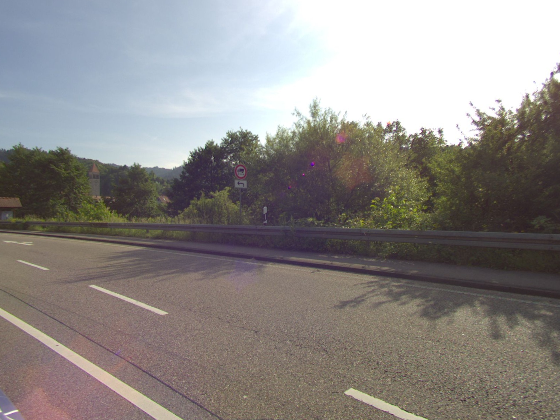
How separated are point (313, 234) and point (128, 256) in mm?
6177

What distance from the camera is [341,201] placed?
47.5ft

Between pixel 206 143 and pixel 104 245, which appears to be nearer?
pixel 104 245

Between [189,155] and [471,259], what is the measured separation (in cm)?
3750

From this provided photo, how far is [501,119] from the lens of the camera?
11244 millimetres

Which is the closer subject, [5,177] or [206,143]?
[206,143]

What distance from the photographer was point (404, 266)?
26.2 feet

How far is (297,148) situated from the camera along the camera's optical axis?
14.4m

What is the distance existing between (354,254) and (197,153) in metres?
35.6

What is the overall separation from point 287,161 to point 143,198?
1273 inches

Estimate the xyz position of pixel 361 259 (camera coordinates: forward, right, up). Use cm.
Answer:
(900, 205, -122)

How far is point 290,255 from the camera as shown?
33.4ft

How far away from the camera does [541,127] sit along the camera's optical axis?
428 inches

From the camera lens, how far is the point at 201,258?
10538 mm

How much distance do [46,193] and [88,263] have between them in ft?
141

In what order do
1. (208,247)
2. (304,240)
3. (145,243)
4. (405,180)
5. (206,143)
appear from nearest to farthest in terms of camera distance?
(304,240)
(208,247)
(145,243)
(405,180)
(206,143)

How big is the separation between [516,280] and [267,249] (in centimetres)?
694

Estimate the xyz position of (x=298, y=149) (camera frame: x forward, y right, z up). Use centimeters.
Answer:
(1522, 80, 257)

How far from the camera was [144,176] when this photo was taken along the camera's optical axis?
147 ft

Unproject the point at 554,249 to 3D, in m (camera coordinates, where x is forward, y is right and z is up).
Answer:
(6.88, 5.14, -0.72)

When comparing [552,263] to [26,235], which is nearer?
[552,263]

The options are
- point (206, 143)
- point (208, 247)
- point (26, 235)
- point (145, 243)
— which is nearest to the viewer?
point (208, 247)

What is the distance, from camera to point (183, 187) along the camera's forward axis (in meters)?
39.5
